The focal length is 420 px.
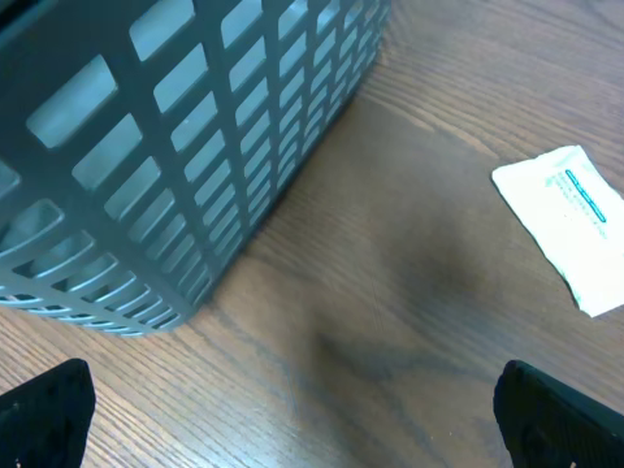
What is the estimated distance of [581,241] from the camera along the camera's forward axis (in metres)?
0.340

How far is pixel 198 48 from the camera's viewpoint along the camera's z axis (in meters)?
0.142

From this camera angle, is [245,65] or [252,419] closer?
[245,65]

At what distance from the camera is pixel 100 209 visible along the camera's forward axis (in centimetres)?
13.8

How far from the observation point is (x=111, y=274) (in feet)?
0.564

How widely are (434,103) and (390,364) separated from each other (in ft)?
0.815

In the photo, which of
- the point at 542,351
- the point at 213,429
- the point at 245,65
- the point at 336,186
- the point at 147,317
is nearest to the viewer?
the point at 245,65

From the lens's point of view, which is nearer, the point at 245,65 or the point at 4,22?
the point at 4,22

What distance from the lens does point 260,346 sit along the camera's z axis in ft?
1.003

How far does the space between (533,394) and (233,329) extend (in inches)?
10.02

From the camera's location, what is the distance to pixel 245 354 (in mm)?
303

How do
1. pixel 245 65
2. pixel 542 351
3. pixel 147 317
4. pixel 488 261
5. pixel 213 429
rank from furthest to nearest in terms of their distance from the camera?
pixel 488 261, pixel 542 351, pixel 213 429, pixel 147 317, pixel 245 65

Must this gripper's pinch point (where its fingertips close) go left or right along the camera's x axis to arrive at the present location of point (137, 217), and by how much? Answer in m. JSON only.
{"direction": "left", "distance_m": 0.061}

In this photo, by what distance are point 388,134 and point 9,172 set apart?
0.328 meters

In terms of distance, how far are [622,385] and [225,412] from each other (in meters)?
0.272

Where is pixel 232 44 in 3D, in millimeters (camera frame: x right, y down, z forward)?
(-30, -71, 157)

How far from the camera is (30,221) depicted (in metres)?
0.126

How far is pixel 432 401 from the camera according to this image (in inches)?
11.45

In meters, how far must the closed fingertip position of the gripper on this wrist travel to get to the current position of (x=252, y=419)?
0.214

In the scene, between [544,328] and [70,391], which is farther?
[544,328]

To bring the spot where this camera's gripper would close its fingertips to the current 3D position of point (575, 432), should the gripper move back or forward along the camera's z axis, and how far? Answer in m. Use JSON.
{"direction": "back", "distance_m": 0.026}

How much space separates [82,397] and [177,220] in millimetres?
108

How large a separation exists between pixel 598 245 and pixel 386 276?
0.551 ft

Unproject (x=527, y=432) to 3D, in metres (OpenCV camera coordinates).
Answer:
(0.042, 0.039, 0.083)

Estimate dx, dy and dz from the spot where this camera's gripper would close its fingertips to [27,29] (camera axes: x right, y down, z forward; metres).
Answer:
(-0.054, -0.077, -0.010)

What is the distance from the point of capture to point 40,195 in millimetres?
113

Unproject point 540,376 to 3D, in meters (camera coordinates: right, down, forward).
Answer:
(0.043, 0.027, 0.082)
